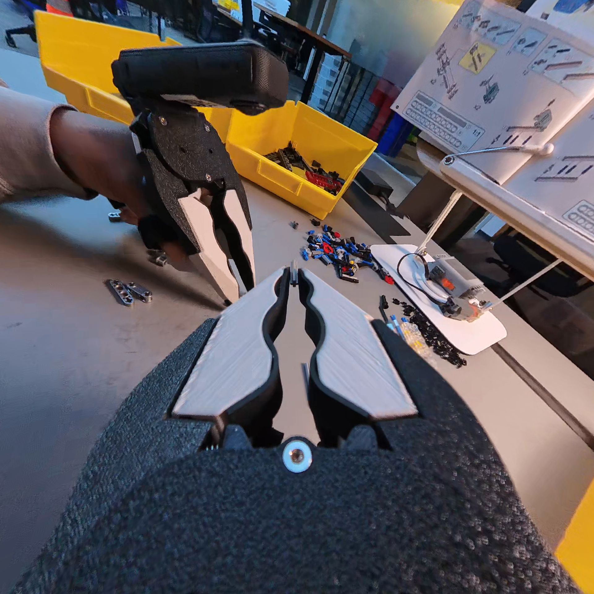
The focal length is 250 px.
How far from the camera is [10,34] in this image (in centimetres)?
195.8

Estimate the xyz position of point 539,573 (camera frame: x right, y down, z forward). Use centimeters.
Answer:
(4.0, 4.5, 4.1)

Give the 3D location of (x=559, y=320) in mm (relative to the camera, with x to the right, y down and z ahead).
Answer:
(2448, 215, 2322)

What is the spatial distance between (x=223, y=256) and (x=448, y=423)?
193mm

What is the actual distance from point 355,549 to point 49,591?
0.155 feet

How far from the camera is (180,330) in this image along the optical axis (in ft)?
0.70

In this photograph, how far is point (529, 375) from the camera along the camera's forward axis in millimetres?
354

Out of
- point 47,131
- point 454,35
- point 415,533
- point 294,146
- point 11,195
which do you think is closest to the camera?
point 415,533

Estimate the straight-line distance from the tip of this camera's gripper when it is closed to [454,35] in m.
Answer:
0.38

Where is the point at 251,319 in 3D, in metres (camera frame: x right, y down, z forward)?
(-0.018, 0.009, 0.096)

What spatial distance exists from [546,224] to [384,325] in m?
0.29

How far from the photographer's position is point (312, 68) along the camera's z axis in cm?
284.6

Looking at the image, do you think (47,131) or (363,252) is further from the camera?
(363,252)

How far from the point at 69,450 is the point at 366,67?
5983 mm

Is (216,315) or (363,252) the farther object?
(363,252)

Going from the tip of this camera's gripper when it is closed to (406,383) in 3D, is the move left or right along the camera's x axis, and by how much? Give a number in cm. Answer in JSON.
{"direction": "right", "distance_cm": 3.1}

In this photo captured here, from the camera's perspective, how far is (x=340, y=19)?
448.9cm

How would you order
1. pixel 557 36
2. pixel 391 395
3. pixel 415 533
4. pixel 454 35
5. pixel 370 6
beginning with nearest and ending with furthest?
pixel 415 533 → pixel 391 395 → pixel 557 36 → pixel 454 35 → pixel 370 6

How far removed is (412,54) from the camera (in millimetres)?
3740

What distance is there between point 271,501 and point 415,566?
24 millimetres

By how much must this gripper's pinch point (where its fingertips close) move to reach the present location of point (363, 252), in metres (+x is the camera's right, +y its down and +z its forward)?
(0.110, -0.059, 0.257)

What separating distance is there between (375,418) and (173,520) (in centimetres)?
4.7

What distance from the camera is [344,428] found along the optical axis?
0.230 feet

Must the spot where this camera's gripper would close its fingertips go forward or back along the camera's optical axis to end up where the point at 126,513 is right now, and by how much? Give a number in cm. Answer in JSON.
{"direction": "back", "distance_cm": 10.9}

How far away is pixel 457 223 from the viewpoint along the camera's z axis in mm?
2328

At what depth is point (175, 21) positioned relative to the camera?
4298 mm
